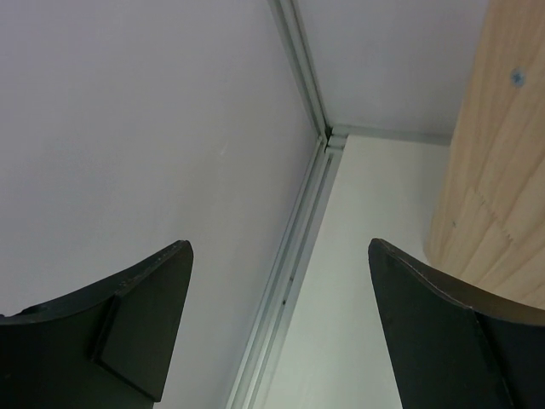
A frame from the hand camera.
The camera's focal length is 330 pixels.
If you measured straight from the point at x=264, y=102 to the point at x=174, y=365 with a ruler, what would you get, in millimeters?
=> 400 millimeters
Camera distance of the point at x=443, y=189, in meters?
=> 0.359 meters
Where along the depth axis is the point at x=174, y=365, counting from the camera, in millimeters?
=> 438 millimeters
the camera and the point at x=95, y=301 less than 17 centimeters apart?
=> Yep
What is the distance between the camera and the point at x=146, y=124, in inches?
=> 12.7 inches
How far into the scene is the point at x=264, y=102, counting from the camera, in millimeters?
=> 519 millimeters
